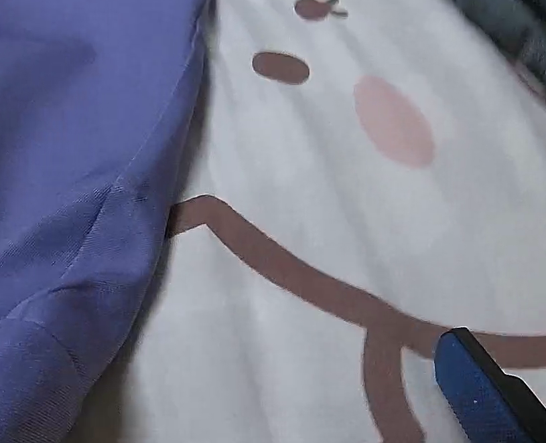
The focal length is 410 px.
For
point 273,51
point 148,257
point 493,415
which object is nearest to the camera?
point 493,415

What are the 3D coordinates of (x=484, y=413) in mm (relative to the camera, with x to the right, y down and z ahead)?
(50, 45, 81)

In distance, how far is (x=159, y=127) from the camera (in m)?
0.145

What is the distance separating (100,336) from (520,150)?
0.173 metres

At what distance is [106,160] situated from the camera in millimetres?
143

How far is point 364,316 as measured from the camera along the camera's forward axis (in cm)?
12.1

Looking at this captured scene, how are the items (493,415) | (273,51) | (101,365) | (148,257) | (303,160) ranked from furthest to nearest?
(273,51) → (303,160) → (148,257) → (101,365) → (493,415)

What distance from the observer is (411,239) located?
5.23 inches

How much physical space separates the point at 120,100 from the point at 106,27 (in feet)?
0.180

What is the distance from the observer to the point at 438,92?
165 millimetres

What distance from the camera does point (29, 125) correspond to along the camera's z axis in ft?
0.490

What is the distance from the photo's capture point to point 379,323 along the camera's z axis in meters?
0.120

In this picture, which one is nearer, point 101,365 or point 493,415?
point 493,415

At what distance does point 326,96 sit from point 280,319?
92mm

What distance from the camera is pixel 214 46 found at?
17.7 centimetres

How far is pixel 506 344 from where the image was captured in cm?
11.5

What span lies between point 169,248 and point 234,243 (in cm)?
2.1

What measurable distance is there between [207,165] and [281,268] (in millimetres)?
47

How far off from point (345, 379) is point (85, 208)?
9.9 centimetres

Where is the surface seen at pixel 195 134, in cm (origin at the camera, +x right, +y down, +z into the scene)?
(-3.0, -3.3, 15.3)

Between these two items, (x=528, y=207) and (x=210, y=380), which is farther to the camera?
(x=528, y=207)

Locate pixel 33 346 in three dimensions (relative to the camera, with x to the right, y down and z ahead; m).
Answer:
(-0.057, 0.030, 0.084)
